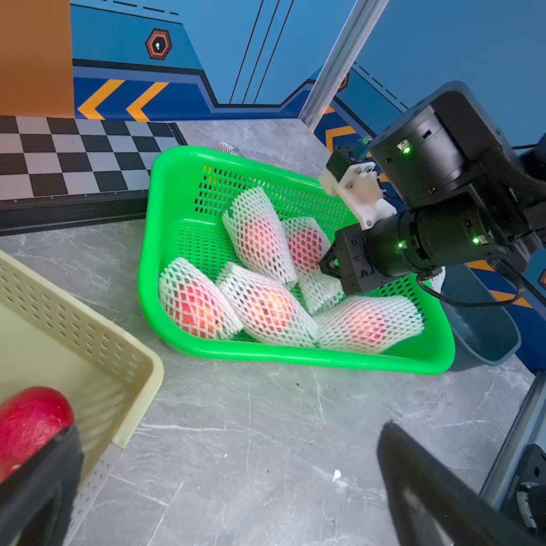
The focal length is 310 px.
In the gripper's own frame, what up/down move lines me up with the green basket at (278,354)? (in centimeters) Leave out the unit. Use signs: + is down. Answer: +9.6
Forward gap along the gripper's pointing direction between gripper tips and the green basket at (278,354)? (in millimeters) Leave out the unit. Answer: 145
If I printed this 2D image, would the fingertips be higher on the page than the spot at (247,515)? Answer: yes
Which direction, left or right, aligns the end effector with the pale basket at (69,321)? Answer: left
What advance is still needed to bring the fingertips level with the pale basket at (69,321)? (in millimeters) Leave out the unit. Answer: 156
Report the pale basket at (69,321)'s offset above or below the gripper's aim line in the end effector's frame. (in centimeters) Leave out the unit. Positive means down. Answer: +7.1
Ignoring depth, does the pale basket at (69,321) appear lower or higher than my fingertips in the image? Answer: higher
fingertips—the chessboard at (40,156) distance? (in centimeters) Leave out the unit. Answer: 41.1
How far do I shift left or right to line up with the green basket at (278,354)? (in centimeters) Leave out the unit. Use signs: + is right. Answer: +4.1
